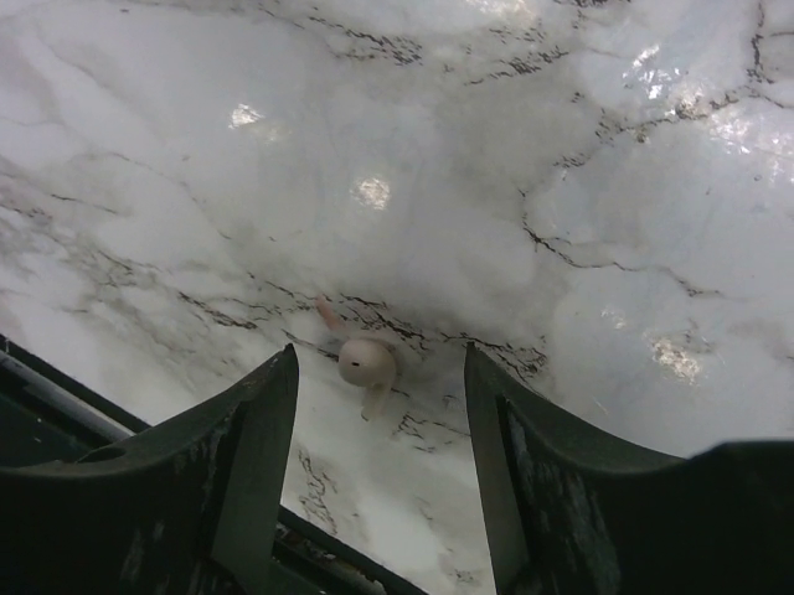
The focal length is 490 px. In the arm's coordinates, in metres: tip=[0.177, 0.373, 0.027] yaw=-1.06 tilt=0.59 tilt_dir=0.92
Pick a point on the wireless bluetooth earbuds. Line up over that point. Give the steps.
Wireless bluetooth earbuds: at (369, 362)
Spot straight below the gripper: (382, 360)
Error right in the image ≈ -0.004 m
Error up in the image ≈ 0.000 m
Image right, in the arm's axes = (cos(yaw), sin(yaw)) = (cos(-1.06), sin(-1.06)) = (0.489, -0.872)
Image up, in the arm's axes = (-sin(yaw), cos(yaw)) = (0.872, 0.489)
Move = error right * image right + error up * image up = -0.004 * (0.489, -0.872) + 0.000 * (0.872, 0.489) = (-0.002, 0.003) m
New position = tip + move = (0.177, 0.373) + (-0.002, 0.003) = (0.175, 0.376) m
Distance to move = sqrt((-0.002)^2 + 0.003^2) = 0.004 m
Already lined up (within 0.02 m)? 0.004 < 0.02, so yes
